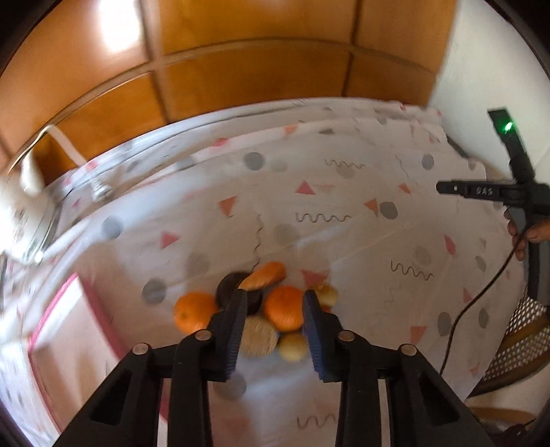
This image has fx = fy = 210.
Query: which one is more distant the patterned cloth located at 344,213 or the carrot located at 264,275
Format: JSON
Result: {"result": "patterned cloth"}
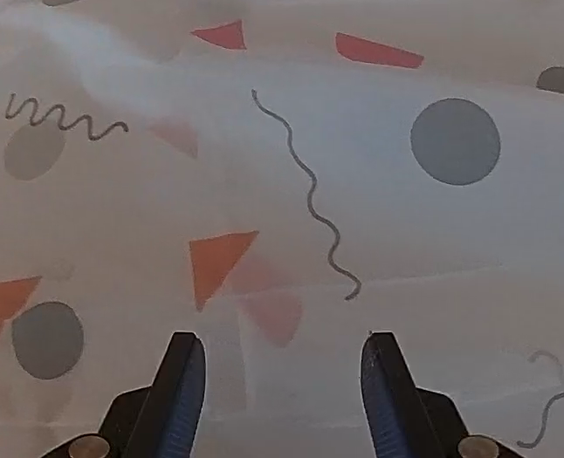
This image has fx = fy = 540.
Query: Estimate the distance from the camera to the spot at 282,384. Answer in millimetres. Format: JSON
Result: {"result_mm": 169}
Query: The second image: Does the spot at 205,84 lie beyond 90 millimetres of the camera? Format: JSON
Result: {"result": true}
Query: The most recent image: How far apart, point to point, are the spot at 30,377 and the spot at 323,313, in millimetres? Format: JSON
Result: {"result_mm": 108}
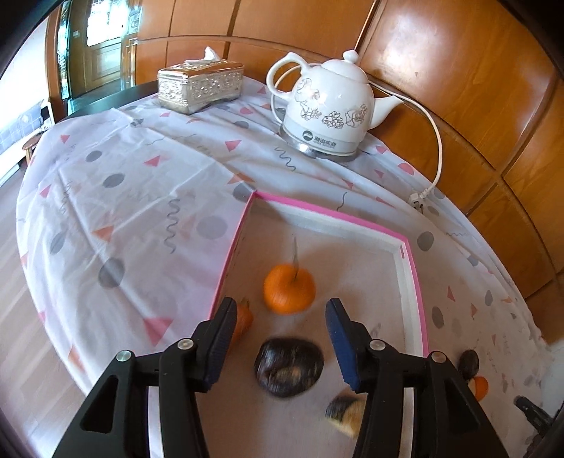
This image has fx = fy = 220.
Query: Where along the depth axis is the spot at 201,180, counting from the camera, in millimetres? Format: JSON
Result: {"result_mm": 241}
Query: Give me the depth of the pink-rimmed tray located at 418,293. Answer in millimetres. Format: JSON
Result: {"result_mm": 187}
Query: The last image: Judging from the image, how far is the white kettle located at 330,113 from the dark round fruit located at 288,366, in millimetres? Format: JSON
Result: {"result_mm": 322}
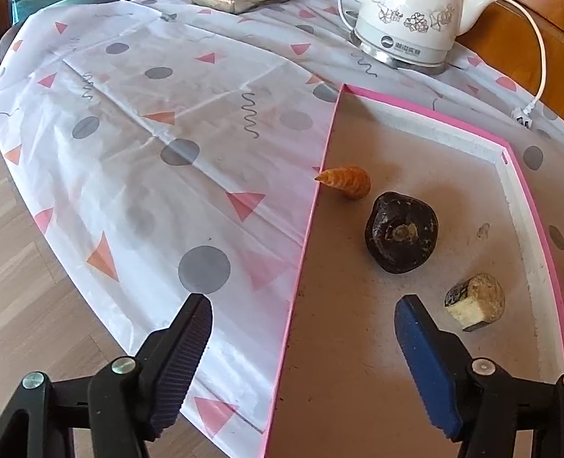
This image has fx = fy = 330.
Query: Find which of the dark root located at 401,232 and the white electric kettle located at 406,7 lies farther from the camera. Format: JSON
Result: {"result": "white electric kettle"}
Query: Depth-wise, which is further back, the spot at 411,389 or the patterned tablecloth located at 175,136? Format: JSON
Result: {"result": "patterned tablecloth located at 175,136"}
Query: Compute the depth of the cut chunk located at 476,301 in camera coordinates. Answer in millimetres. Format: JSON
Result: {"result_mm": 170}
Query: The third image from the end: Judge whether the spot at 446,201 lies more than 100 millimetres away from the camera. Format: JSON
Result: {"result": true}
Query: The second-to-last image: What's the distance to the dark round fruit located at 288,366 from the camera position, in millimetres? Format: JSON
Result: {"result_mm": 123}
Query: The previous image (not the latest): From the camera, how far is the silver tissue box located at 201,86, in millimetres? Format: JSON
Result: {"result_mm": 323}
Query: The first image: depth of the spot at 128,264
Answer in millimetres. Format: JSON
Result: {"result_mm": 206}
